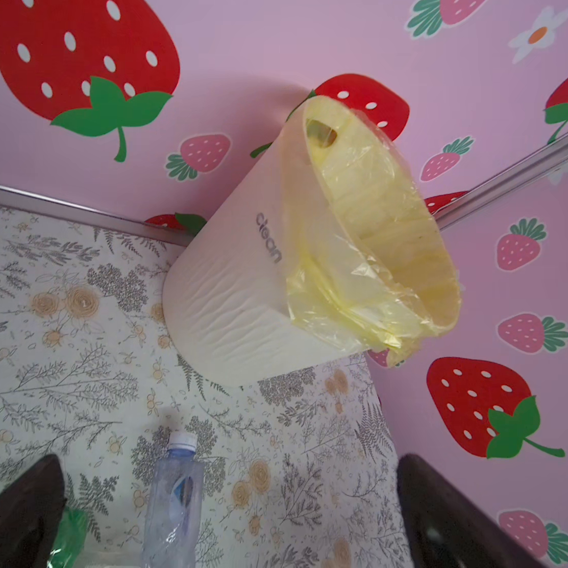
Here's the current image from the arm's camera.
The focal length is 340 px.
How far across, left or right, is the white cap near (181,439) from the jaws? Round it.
0.06 metres to the left
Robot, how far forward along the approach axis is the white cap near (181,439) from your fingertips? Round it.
0.21 metres
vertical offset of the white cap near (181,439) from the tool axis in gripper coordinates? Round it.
0.24 metres down
